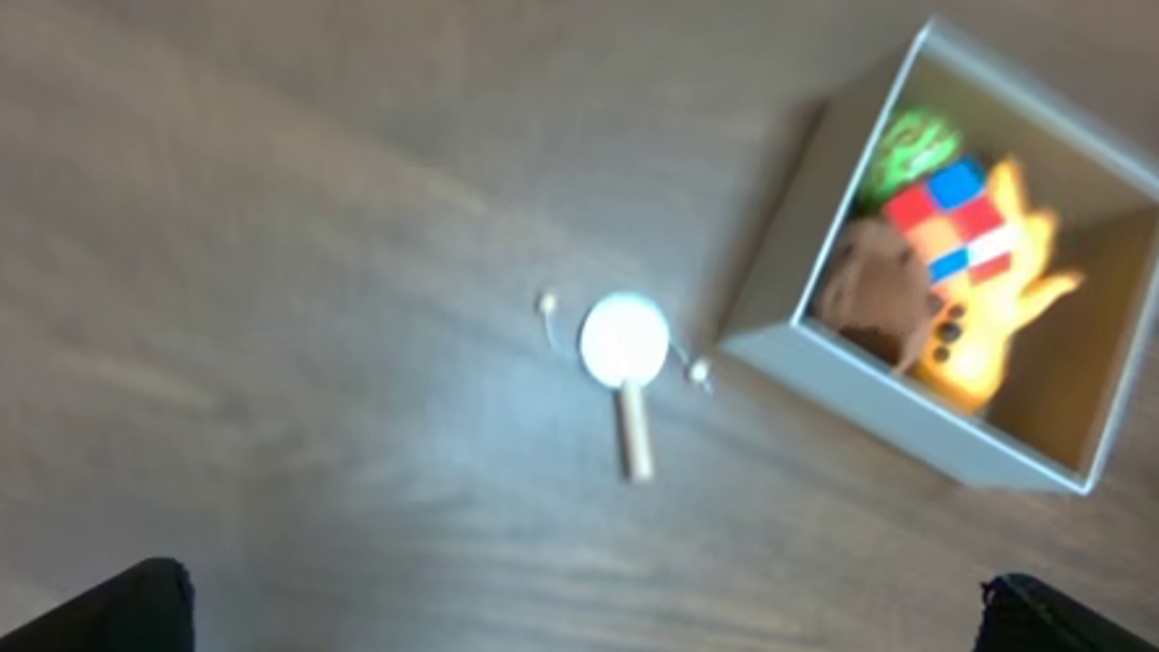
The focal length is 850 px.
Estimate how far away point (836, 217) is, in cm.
42.3
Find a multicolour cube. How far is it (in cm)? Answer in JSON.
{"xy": [943, 212], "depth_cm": 46.2}
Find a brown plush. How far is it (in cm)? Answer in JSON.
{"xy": [873, 303], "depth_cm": 41.6}
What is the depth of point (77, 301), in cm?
43.3
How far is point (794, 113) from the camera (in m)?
0.54
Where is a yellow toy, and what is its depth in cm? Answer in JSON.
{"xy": [995, 303], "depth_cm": 47.7}
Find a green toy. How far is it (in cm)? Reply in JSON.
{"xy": [920, 142], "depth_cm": 48.5}
